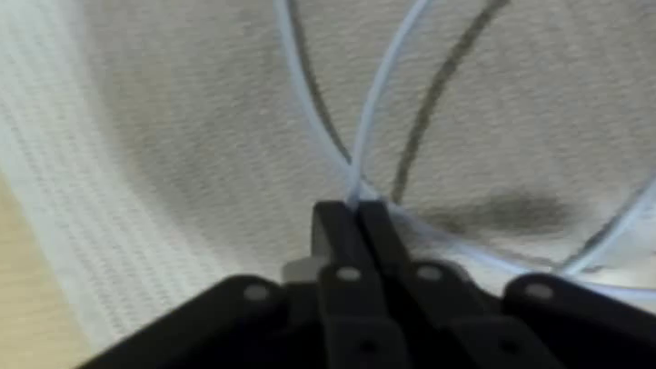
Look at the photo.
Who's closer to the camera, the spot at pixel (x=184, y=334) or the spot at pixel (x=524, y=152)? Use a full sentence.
Of the spot at pixel (x=184, y=334) and the spot at pixel (x=524, y=152), the one in front from the camera's view is the spot at pixel (x=184, y=334).
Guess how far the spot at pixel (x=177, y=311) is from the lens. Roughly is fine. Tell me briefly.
The depth of the spot at pixel (x=177, y=311) is 11 centimeters.
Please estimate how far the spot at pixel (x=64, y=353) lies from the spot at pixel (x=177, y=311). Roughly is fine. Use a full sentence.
The spot at pixel (x=64, y=353) and the spot at pixel (x=177, y=311) sit about 15 centimeters from each other.
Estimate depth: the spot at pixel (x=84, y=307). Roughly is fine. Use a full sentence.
Along the camera's viewing axis, the spot at pixel (x=84, y=307) is 23 centimeters out.
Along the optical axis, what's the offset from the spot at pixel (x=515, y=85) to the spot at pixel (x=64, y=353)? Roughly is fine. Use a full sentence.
Subtracting the depth of the spot at pixel (x=515, y=85) from that of the spot at pixel (x=64, y=353) gives 5 centimeters.
